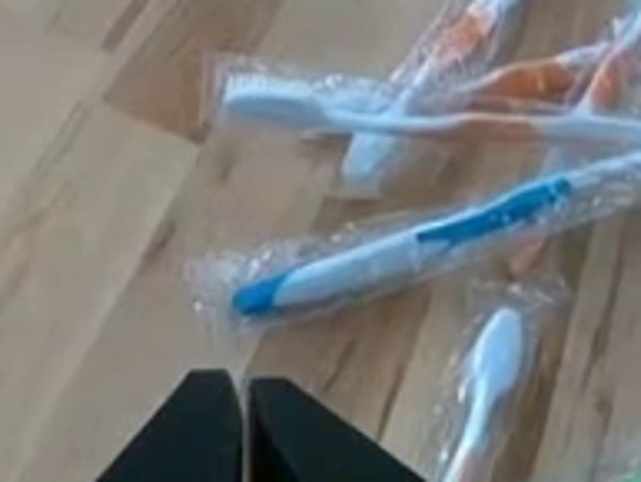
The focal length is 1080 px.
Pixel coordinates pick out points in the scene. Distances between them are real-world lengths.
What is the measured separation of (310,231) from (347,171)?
0.03 m

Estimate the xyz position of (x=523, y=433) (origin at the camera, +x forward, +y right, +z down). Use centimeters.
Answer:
(33.2, 5.8, 5.7)

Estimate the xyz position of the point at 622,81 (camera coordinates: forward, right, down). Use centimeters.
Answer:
(42.1, 10.9, -5.9)

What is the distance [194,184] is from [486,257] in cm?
9.9

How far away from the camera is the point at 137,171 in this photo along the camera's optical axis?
34.7cm

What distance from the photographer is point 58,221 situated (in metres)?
0.33

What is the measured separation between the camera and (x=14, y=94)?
35.1cm

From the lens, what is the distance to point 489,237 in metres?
0.36

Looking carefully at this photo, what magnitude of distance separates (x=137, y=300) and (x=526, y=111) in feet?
0.52

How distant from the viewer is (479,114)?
15.22 inches

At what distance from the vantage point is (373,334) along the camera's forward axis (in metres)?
0.34

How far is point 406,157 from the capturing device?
1.249 ft

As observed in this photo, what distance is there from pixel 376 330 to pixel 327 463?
0.832 ft

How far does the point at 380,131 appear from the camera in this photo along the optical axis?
1.191 ft

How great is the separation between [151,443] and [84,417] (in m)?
0.22

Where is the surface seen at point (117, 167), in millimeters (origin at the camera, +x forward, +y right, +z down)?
(346, -66, -24)

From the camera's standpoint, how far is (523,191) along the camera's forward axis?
36.6cm

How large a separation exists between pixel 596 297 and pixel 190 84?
0.15 metres
